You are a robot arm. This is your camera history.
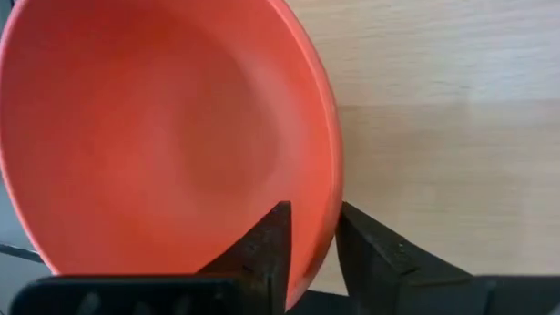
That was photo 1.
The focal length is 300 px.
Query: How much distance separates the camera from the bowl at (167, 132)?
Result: 162 mm
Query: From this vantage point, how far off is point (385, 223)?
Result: 154 mm
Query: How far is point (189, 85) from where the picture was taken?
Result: 152 mm
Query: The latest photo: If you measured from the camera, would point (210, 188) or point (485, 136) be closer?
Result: point (485, 136)
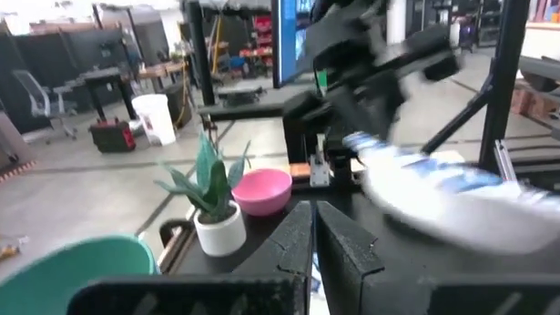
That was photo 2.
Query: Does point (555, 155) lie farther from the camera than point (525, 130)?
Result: no
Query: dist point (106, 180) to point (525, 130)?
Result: 4358 mm
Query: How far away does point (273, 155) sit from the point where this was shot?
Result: 3139 mm
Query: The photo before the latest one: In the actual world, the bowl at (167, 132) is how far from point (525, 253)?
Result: 188 mm
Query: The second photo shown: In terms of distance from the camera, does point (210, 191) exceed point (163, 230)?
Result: no
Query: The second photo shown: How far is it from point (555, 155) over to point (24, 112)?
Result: 5869 mm
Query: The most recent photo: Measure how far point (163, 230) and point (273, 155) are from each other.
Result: 2471 mm
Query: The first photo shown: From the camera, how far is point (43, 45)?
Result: 126 mm
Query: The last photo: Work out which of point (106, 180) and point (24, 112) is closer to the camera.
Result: point (106, 180)
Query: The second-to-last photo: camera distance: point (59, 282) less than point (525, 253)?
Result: yes
